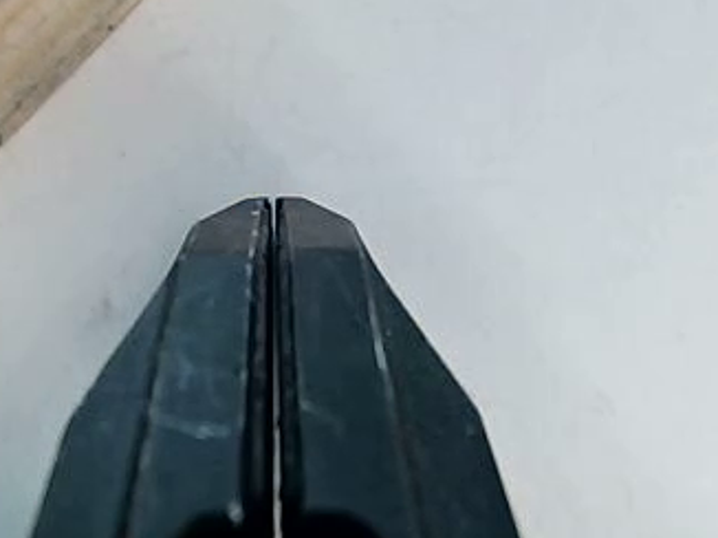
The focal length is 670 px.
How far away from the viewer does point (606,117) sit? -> 114 mm.
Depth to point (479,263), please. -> 103 mm.
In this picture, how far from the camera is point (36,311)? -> 88 mm.
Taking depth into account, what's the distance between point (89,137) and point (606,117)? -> 83 mm.
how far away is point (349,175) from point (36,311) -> 50 mm.
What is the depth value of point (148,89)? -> 104 mm.
